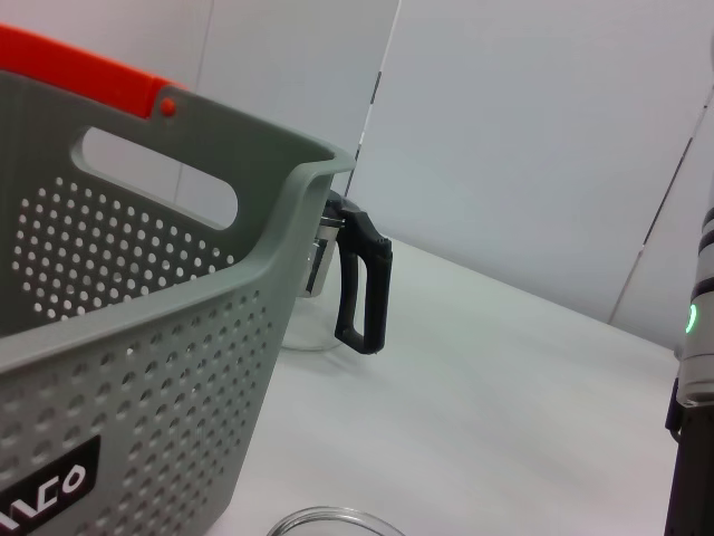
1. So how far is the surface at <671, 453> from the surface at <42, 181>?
51.8 cm
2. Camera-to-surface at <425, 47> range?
86.1 cm
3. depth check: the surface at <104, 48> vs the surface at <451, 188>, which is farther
the surface at <451, 188>
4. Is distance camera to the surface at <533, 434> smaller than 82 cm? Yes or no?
yes
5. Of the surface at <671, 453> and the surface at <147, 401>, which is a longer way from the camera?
the surface at <671, 453>
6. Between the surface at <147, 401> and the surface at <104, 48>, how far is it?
35.3 cm
